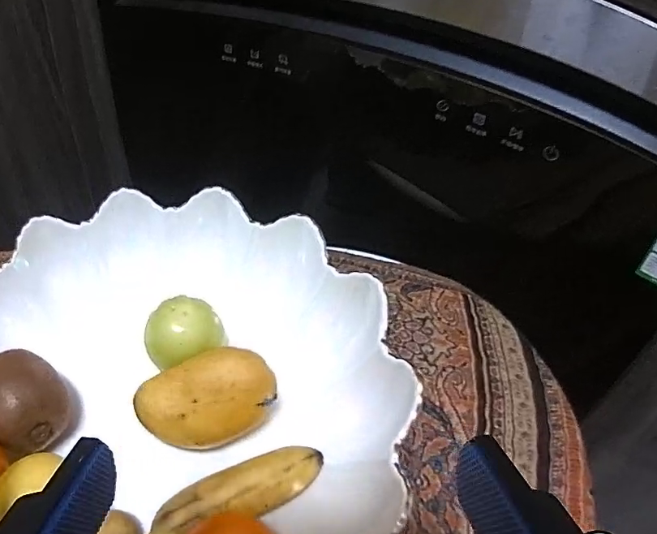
Q: i need the depth for the surface at <439, 69>
In millimetres, please.
A: 325
Q: Could you check which is nearer to the camera, the surface at <606, 498> or the surface at <9, 10>?
A: surface at <9, 10>
Q: I want to know how far the surface at <635, 220> is from the camera. In millimetres, please.
A: 310
